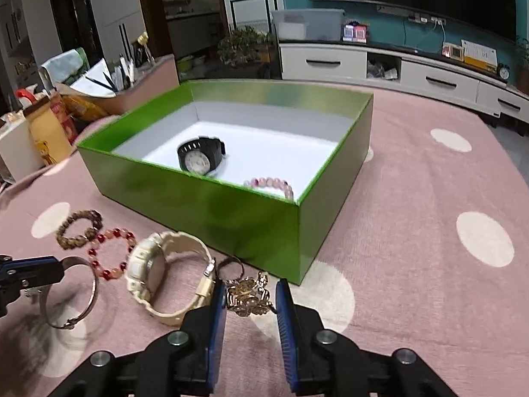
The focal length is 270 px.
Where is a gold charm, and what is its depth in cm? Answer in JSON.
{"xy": [246, 294], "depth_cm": 12.6}
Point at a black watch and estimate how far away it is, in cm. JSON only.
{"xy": [200, 155], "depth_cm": 26.6}
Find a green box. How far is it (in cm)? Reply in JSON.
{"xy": [277, 234], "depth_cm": 15.0}
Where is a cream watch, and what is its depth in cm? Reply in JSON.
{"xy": [145, 270], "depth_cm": 16.1}
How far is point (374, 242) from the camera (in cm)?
19.4
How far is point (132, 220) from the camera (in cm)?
25.3
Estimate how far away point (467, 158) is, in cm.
26.3
